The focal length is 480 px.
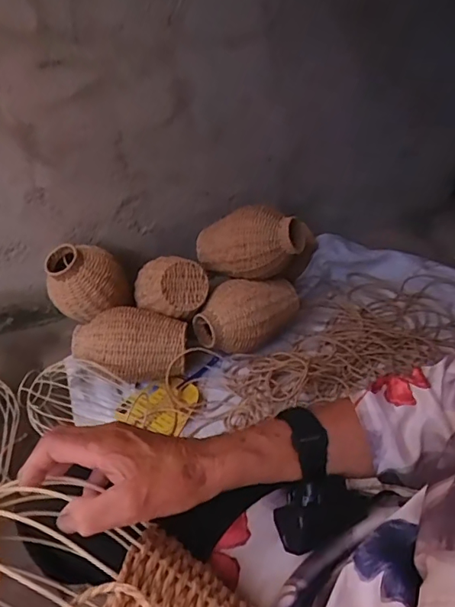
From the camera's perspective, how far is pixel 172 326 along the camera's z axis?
45.09 inches

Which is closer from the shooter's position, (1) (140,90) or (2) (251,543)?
(2) (251,543)

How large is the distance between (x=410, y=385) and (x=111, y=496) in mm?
244

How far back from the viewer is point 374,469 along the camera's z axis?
0.379 metres

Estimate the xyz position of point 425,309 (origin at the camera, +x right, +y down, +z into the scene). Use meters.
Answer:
(0.568, 0.019, 1.379)

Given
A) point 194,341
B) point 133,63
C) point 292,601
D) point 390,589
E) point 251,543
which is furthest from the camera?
point 194,341

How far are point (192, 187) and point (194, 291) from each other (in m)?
0.327

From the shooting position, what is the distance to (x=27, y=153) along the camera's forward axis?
1073 mm

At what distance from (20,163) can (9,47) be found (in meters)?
0.240

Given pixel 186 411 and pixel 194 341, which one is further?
pixel 194 341

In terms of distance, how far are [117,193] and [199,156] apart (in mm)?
237

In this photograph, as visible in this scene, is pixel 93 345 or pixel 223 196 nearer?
pixel 93 345

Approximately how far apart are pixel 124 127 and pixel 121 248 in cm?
31.6

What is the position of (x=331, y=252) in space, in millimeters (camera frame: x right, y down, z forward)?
(327, -159, 1507)

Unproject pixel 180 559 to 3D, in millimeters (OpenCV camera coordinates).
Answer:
(-33, 180, 338)

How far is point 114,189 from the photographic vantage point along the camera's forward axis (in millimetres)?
1211

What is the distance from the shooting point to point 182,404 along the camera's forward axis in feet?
3.662

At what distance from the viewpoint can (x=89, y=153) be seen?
3.721 ft

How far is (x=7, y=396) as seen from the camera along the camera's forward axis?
1047 mm

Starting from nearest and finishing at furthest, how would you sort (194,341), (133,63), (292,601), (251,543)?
(292,601), (251,543), (133,63), (194,341)

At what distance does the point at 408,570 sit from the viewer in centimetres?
26.0

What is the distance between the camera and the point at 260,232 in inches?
45.16

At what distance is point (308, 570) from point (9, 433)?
866 mm
